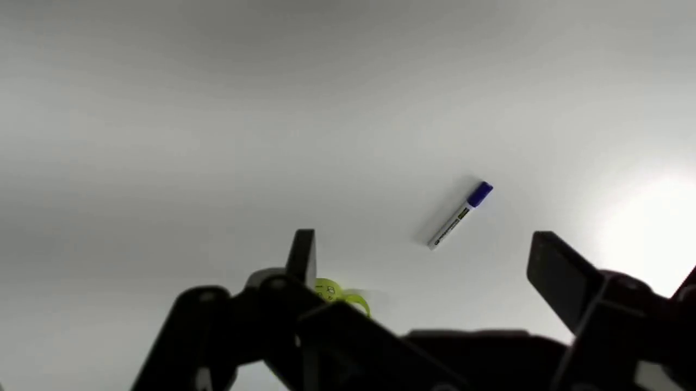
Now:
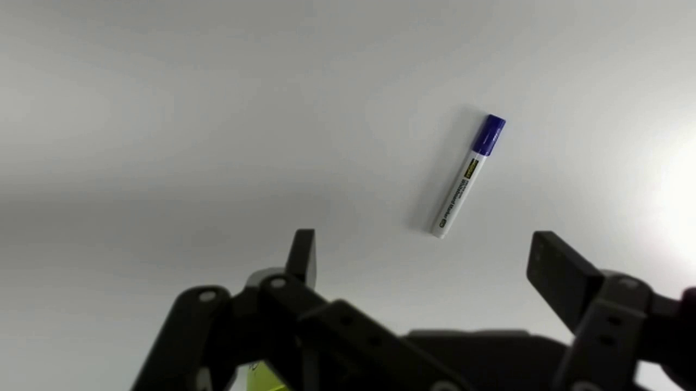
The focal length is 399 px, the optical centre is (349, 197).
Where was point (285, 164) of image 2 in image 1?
[344, 191]
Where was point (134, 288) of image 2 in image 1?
[228, 249]
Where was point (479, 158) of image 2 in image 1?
[470, 208]
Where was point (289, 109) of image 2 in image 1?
[355, 159]
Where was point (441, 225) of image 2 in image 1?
[436, 243]
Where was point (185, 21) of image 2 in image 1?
[305, 100]
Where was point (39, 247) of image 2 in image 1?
[176, 216]
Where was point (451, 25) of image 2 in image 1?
[472, 125]
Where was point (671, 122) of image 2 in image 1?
[603, 203]
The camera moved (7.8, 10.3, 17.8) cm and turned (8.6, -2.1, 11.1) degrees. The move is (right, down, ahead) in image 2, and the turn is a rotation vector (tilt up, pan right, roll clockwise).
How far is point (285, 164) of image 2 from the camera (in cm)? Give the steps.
Match in image 1: (344, 191)
Lens distortion: small
With the camera's turn undone = (344, 191) rotated by (-8.6, 2.1, -11.1) degrees = (363, 251)
Disparity in y = 251 − 164 = 87 px
Pixels from centre = 251 − 197 = 54 px
Depth = (focal length × move down − pixels from centre × move ahead) ÷ disparity = (399 × 10.3 − 54 × 17.8) ÷ 87 = (4109.7 − 961.2) ÷ 87 = 3148.5 ÷ 87 = 36.2 cm
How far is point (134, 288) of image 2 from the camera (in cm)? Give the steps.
Match in image 1: (228, 249)
Lens distortion: small
With the camera's turn undone = (228, 249) rotated by (-8.6, 2.1, -11.1) degrees = (258, 332)
Disparity in x = 258 − 134 = 124 px
Pixels from centre = 258 − 349 = -91 px
Depth = (focal length × move right − pixels from centre × move ahead) ÷ disparity = (399 × 7.8 − (-91) × 17.8) ÷ 124 = (3112.2 − (-1619.8)) ÷ 124 = 4732 ÷ 124 = 38.2 cm
